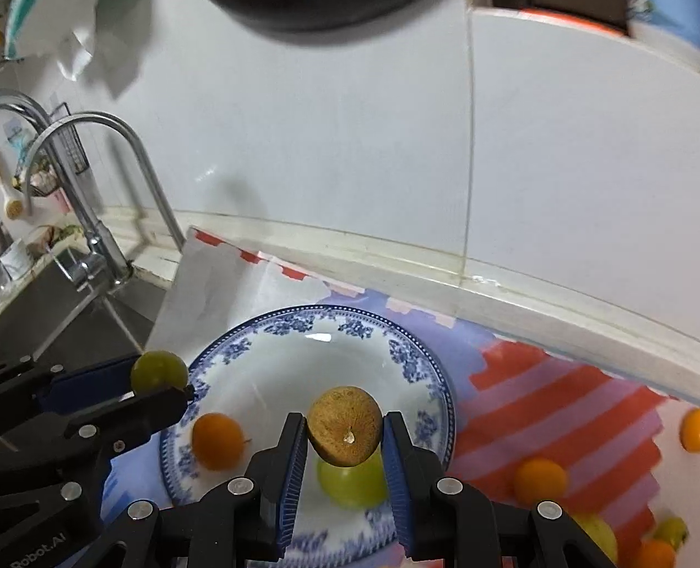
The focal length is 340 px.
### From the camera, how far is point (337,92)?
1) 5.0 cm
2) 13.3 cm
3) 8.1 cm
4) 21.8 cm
4)

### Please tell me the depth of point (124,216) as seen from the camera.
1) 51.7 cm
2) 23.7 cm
1)

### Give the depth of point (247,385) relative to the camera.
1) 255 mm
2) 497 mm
1)

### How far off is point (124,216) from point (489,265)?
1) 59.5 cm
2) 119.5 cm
1)

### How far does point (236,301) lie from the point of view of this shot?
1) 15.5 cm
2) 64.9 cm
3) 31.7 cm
3)

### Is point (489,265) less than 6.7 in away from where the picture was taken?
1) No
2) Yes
1)

